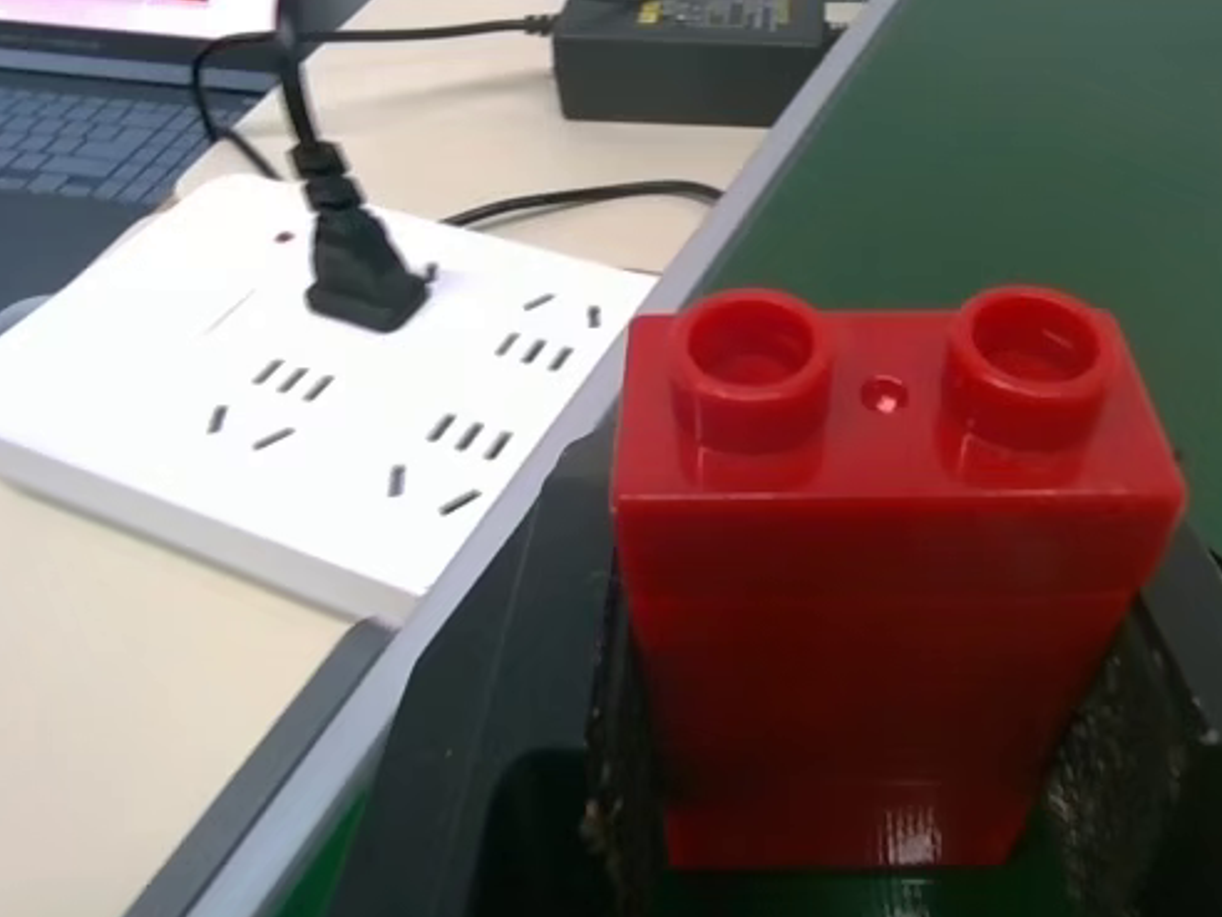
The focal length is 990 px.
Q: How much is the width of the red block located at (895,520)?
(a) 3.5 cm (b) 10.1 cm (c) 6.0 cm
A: (a) 3.5 cm
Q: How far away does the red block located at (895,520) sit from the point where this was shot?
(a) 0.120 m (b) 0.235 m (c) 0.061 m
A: (c) 0.061 m
